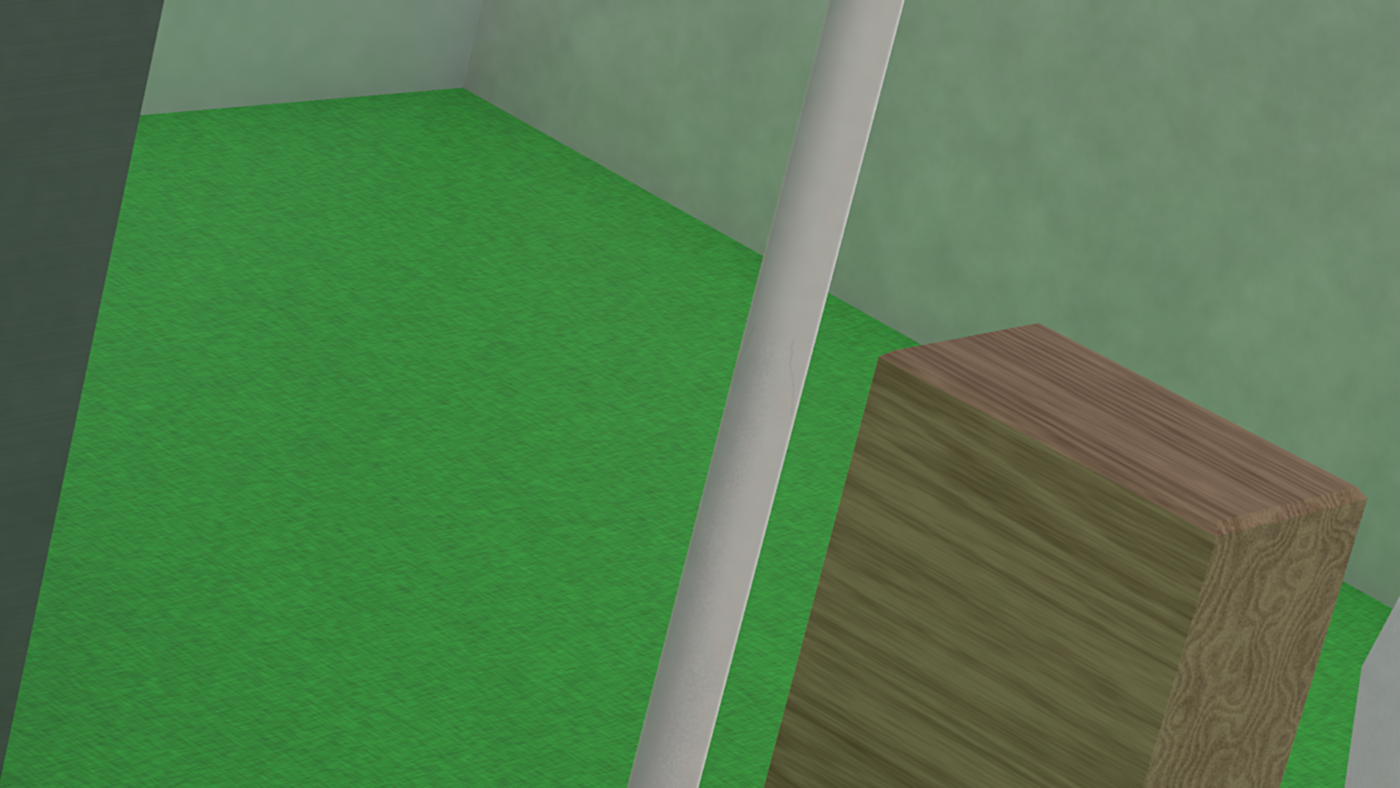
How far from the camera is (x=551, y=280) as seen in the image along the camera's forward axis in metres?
4.095

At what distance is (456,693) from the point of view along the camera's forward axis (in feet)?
11.016

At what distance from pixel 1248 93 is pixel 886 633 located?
1.840m

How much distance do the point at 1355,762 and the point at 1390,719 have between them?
0.037 feet

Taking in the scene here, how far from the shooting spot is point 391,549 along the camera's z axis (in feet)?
11.626

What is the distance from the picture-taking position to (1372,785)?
0.862 metres

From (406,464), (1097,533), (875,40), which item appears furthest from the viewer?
(406,464)

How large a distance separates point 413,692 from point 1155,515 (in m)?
1.360

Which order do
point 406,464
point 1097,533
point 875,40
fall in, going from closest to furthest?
1. point 875,40
2. point 1097,533
3. point 406,464

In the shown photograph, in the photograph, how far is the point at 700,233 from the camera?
4.277 metres

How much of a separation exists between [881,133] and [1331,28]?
442mm

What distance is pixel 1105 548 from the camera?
2.055 metres

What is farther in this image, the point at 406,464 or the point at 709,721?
the point at 406,464

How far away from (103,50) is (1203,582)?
3.220 feet

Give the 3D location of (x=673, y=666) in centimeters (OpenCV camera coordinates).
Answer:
(-0.4, 3.8, 74.4)

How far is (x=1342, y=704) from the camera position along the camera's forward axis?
3.683 metres

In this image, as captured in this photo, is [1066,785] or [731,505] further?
[1066,785]

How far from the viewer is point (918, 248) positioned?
4149mm

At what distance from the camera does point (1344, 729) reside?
3.643 metres

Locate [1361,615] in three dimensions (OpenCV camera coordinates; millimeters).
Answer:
(473, 158, 3846)

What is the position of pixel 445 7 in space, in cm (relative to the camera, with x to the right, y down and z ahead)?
(-20.9, -31.8, 442.2)

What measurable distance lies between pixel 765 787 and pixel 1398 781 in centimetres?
133.2
